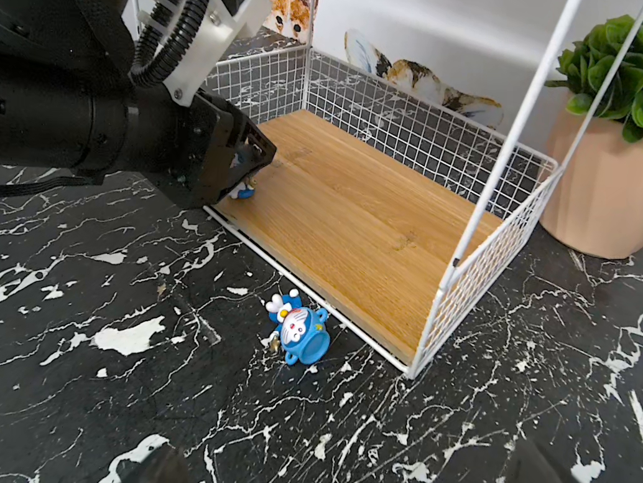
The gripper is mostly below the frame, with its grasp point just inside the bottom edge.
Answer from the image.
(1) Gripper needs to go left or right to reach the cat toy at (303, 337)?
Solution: Easy: left.
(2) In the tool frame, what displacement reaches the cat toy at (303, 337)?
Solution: You'd move 3.1 cm left, 8.4 cm down and 13.9 cm forward.
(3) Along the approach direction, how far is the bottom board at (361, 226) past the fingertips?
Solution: About 26.4 cm, forward only.
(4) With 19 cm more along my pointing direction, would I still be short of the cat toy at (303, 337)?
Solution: No.
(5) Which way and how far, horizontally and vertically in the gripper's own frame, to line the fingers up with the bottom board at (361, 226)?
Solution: You'd move 0.7 cm right and 7.4 cm down.
